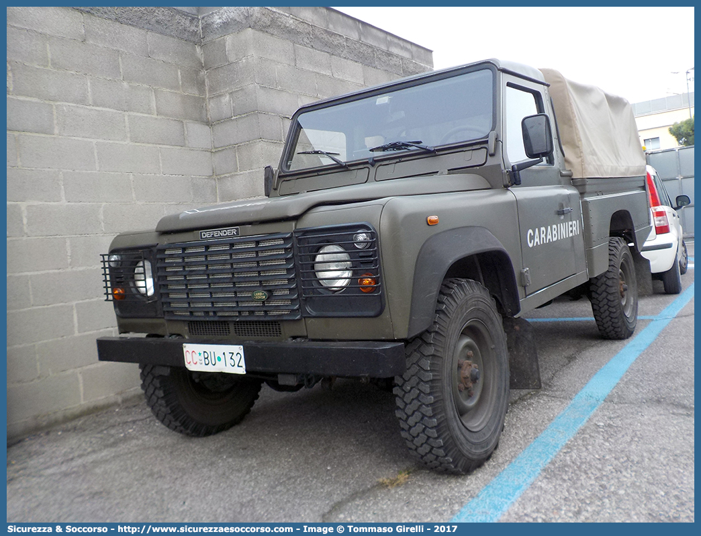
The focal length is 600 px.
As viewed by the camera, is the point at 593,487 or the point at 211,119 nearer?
the point at 593,487

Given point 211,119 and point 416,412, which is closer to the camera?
point 416,412

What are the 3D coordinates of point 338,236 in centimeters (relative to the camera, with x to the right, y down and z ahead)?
(-5, -13, 253)

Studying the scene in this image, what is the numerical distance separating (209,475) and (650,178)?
21.9 ft

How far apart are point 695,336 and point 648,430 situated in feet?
7.30

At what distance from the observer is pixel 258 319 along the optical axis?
2766 millimetres

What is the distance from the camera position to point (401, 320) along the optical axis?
243cm

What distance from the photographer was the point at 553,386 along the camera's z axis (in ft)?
13.3

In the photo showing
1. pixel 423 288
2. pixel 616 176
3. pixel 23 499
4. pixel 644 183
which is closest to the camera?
pixel 423 288

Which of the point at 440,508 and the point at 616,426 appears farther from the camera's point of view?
the point at 616,426

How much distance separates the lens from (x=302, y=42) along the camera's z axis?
19.3 feet

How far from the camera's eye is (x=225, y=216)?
285 centimetres

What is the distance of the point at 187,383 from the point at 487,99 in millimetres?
2462

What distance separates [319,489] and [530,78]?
2973 millimetres

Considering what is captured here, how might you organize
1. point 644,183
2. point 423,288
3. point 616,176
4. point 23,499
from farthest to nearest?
point 644,183
point 616,176
point 23,499
point 423,288

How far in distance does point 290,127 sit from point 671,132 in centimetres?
3306

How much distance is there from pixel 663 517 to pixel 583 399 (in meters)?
1.45

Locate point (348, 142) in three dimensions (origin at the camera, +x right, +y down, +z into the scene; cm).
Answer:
(-2, -83, 395)

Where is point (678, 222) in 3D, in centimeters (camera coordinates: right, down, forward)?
(446, -62, 811)

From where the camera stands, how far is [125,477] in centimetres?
319

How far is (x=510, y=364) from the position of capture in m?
3.78

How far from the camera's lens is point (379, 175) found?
141 inches

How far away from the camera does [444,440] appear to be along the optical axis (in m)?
2.62
